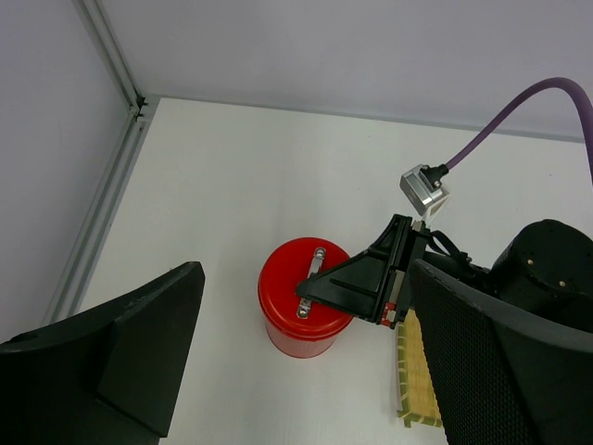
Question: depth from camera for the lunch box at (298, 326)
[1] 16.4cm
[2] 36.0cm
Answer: 2

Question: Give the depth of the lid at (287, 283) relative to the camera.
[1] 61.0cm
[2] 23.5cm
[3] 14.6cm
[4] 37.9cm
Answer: 4

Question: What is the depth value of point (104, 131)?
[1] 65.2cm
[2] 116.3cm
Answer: 1

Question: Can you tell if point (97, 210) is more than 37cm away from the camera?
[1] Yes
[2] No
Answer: 1

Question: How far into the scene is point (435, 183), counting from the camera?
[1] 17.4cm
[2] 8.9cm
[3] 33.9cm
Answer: 3

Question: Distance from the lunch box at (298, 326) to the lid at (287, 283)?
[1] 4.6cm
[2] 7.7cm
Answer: 1

